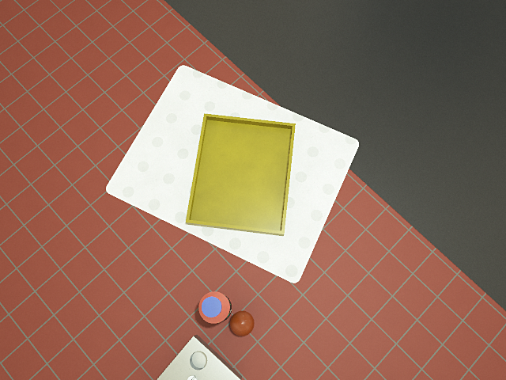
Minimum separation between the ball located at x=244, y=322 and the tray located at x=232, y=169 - 0.145 m
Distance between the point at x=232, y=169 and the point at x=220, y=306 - 0.298 m
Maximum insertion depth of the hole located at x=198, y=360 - 0.028 m
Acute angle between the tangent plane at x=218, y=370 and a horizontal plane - 0°
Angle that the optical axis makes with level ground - 74°
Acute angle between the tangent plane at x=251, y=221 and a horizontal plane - 0°
